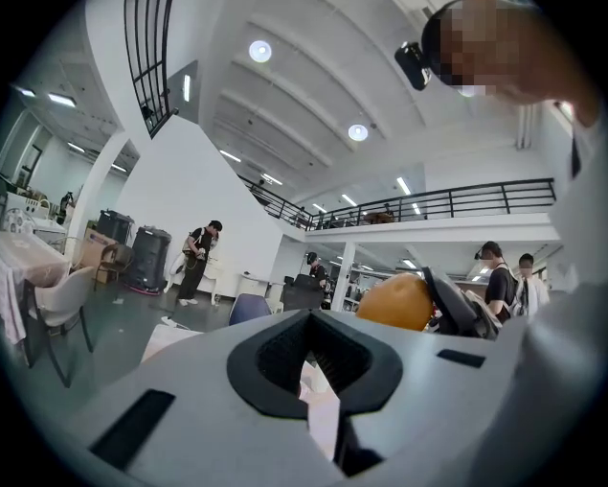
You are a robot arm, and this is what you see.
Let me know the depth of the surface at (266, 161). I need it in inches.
254.5in
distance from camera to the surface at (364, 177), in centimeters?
479.6cm
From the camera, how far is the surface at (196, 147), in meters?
2.321m
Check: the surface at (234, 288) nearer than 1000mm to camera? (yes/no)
No
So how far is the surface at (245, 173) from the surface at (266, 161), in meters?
1.645m
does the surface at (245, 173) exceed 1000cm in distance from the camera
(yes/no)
No
